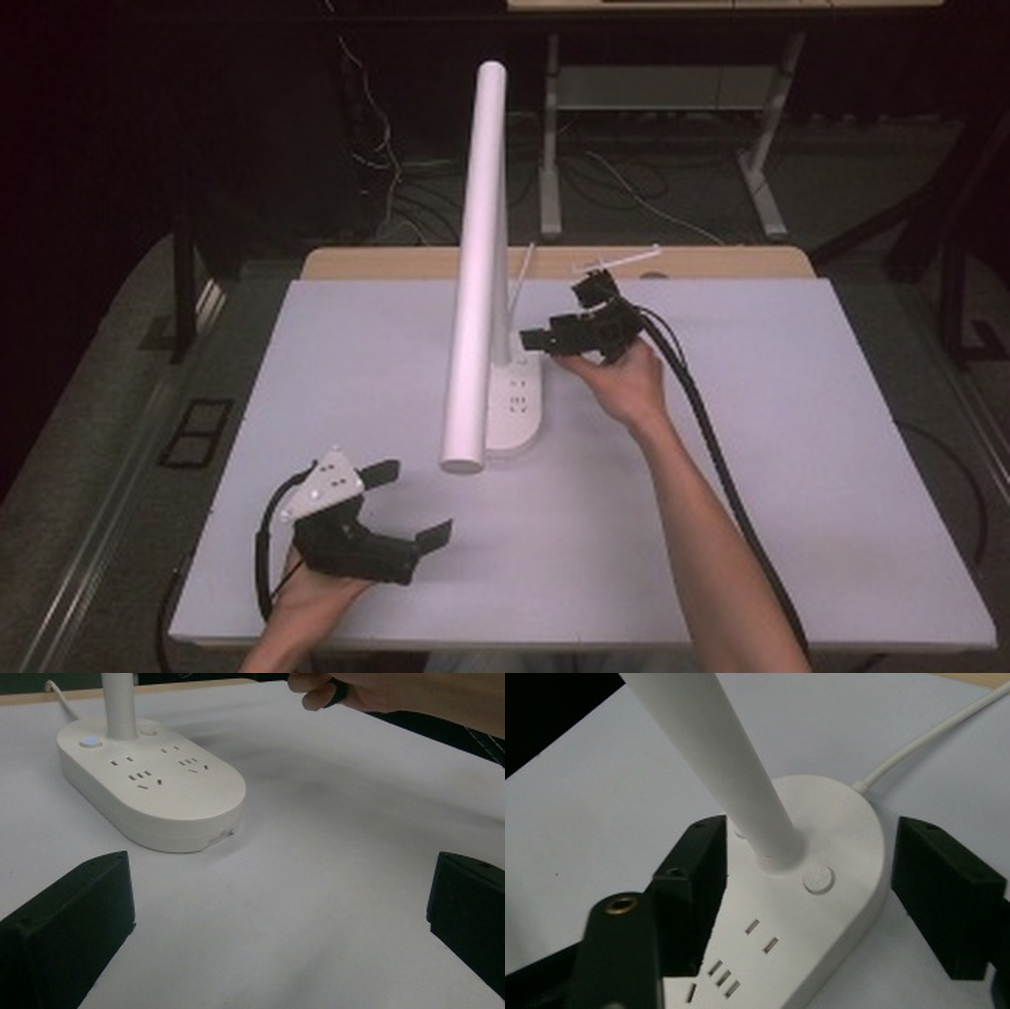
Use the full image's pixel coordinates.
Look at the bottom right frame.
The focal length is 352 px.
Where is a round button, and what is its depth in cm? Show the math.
Pixel: (818, 880)
Endpoints: (808, 869), (829, 890)
Apparent size = √((829 − 808)² + (890 − 869)²) = 30 px
Real size ≈ 1.4 cm
Depth = focal length × real size ÷ apparent size = 352 × 1.4 ÷ 30 = 16.4 cm
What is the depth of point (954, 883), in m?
0.076
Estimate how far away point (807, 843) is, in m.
0.178
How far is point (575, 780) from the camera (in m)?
0.329
